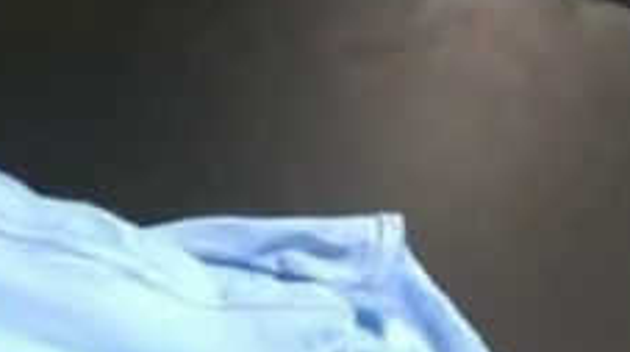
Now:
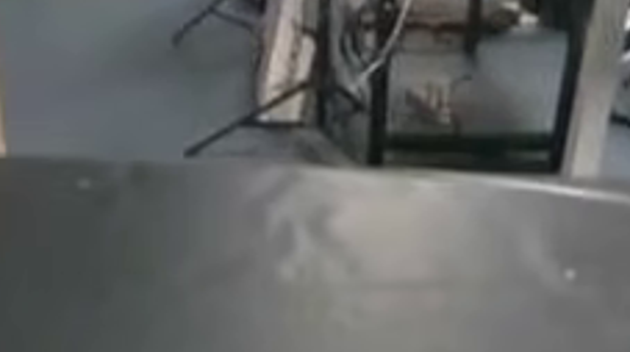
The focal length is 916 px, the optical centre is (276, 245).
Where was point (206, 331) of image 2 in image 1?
[345, 102]
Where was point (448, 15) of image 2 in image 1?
out of view
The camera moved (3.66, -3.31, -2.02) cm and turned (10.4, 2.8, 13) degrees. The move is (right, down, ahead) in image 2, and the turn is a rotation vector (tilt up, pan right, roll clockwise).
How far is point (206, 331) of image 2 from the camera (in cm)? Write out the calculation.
Same point in image 1: (345, 102)
Lens distortion: small
With the camera's turn undone = (345, 102) rotated by (-10.4, -2.8, -13) degrees = (285, 262)
Shift in x = 285 − 206 = 79 px
Pixels from centre = 285 − 276 = 9 px
Depth = (focal length × move right − pixels from centre × move ahead) / shift = (916 × 3.66 − 9 × (-2.02)) / 79 = (3352.56 − (-18.18)) / 79 = 3370.74 / 79 = 42.7 cm
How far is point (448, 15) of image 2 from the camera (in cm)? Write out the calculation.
Same point in image 1: out of view, so can't triangulate
Estimated depth ≈ 356.6 cm
